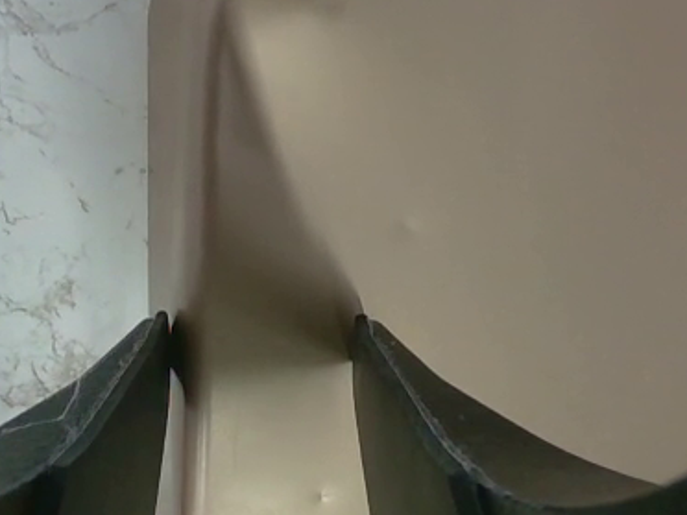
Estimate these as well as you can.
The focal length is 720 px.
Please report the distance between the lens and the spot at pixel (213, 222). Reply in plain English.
It's 13.1 centimeters away.
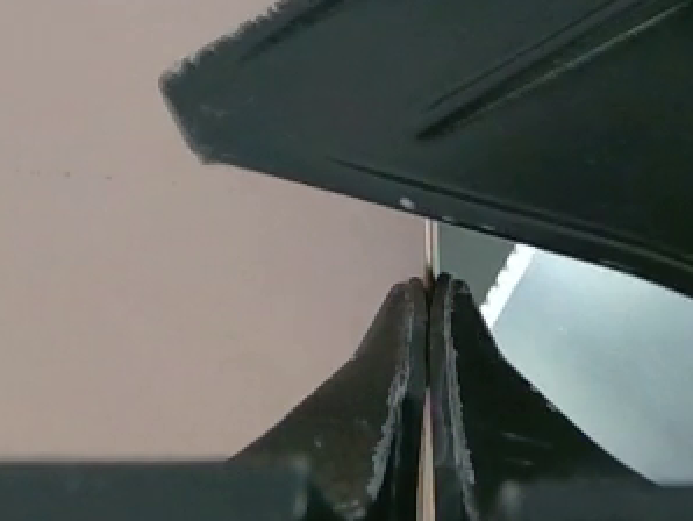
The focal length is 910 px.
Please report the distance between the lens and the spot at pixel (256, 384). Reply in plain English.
It's 17.4 centimeters away.
